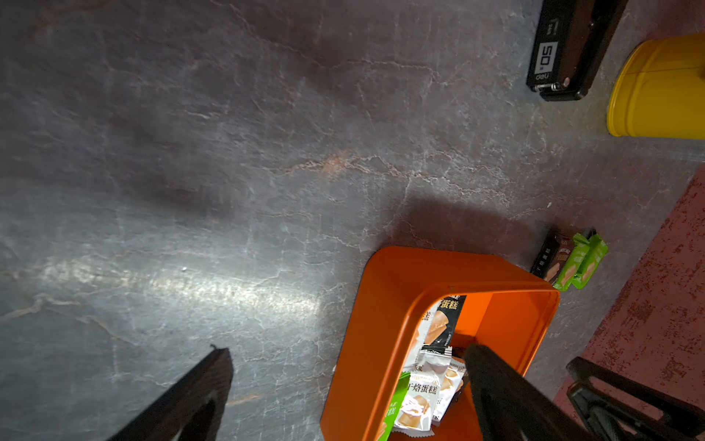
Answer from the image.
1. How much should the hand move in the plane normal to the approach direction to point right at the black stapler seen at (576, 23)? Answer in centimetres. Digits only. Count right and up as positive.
[15.9, 12.4]
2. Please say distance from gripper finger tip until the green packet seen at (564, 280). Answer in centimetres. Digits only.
38.7
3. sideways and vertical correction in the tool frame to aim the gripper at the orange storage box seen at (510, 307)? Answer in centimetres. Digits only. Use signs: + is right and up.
[17.4, -11.3]
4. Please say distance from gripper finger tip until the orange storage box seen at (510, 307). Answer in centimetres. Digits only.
24.9
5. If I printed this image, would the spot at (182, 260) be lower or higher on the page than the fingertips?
higher
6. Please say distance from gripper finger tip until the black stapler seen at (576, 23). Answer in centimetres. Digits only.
25.2
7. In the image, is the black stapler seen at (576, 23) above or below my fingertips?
above
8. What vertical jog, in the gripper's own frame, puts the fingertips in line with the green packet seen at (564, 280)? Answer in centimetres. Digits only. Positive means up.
-13.8
